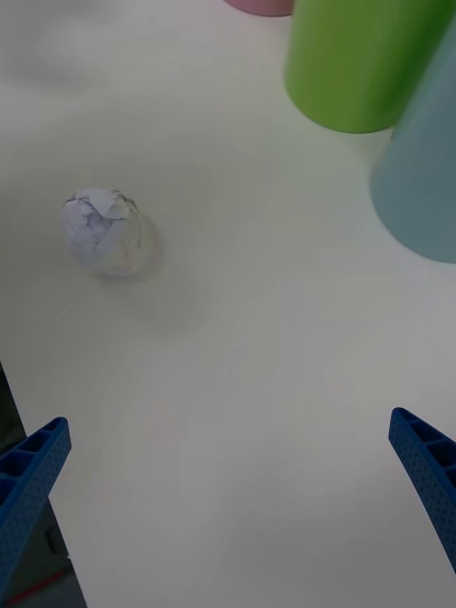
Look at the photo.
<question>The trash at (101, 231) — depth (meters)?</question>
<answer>0.341 meters</answer>
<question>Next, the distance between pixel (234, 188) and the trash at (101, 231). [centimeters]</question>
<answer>15.6 centimeters</answer>
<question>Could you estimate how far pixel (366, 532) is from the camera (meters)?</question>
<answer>0.338 meters</answer>
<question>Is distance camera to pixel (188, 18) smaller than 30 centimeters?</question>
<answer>no</answer>
